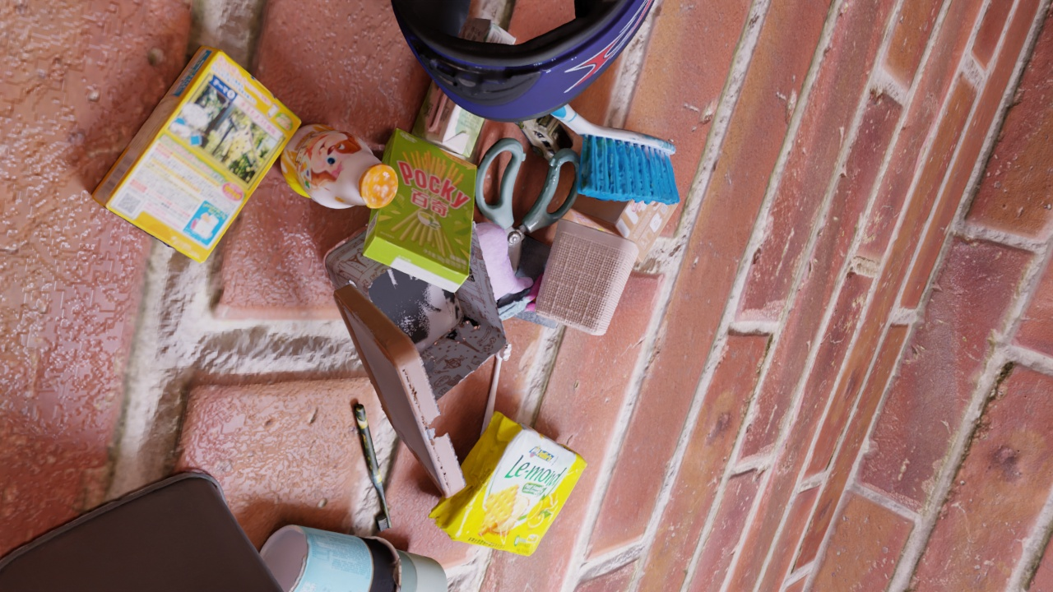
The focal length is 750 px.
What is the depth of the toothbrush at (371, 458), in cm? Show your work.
Edge pixels: (359, 402), (385, 530)
Actual size across the line of sight ≈ 14.3 cm
Size in pixels = sqrt((385 - 359)^2 + (530 - 402)^2) = 131 px
Depth = focal length * actual size / size in pixels = 750 * 14.3 / 131 = 81.9 cm
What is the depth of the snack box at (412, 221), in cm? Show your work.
Edge pixels: (440, 148), (411, 276)
Actual size across the line of sight ≈ 11.4 cm
Size in pixels = sqrt((440 - 411)^2 + (276 - 148)^2) = 131 px
Depth = focal length * actual size / size in pixels = 750 * 11.4 / 131 = 65.3 cm
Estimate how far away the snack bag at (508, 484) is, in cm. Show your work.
Edge pixels: (534, 430), (462, 542)
Actual size across the line of sight ≈ 17.2 cm
Size in pixels = sqrt((534 - 462)^2 + (542 - 430)^2) = 133 px
Depth = focal length * actual size / size in pixels = 750 * 17.2 / 133 = 97.0 cm
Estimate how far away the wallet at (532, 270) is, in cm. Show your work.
Edge pixels: (527, 235), (536, 324)
Actual size across the line of sight ≈ 10.9 cm
Size in pixels = sqrt((536 - 527)^2 + (324 - 235)^2) = 89 px
Depth = focal length * actual size / size in pixels = 750 * 10.9 / 89 = 91.9 cm
